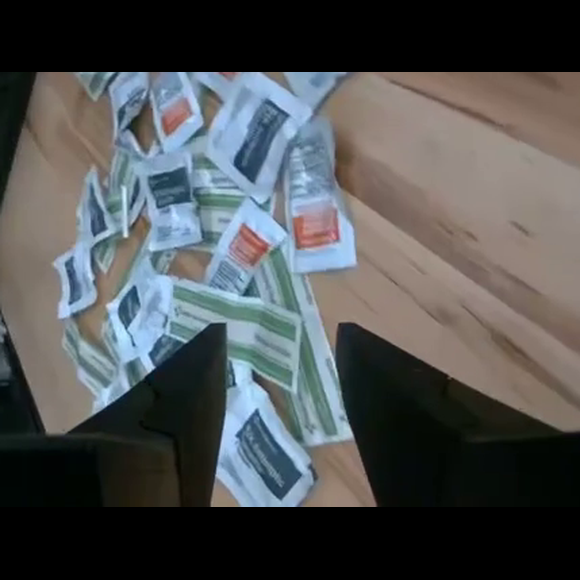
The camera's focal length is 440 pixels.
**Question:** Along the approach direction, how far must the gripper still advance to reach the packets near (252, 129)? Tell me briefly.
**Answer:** Approx. 127 mm.

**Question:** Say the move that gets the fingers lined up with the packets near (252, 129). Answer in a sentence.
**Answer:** Slide 7 mm left and 42 mm up.

